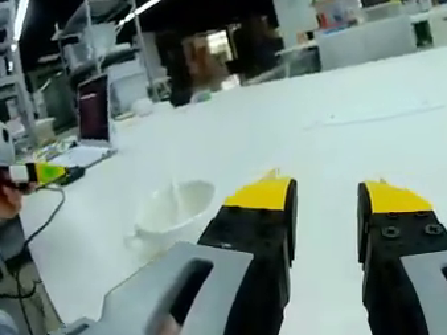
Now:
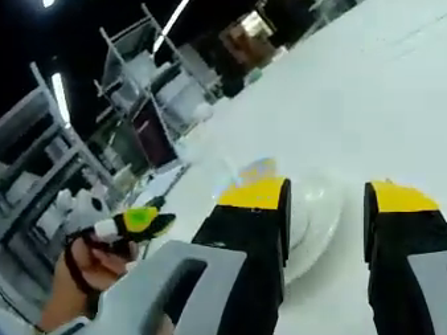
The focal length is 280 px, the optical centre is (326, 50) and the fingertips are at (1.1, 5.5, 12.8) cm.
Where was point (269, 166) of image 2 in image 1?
[206, 189]
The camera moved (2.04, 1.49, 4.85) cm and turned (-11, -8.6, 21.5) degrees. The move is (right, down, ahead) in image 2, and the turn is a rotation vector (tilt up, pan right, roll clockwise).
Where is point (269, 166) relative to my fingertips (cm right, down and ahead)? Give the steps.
In image 1: (206, 189)
Lens distortion: too large to triangulate
Estimated depth ≈ 24.2 cm
Right of the camera ≈ -5.4 cm
Down from the camera ≈ 10.8 cm
From the fingertips = (right, down, depth) - fingertips = (-5.4, 10.8, 24.2) - (1.1, 5.5, 12.8) = (-6.5, 5.3, 11.4) cm
Between the fingers? no
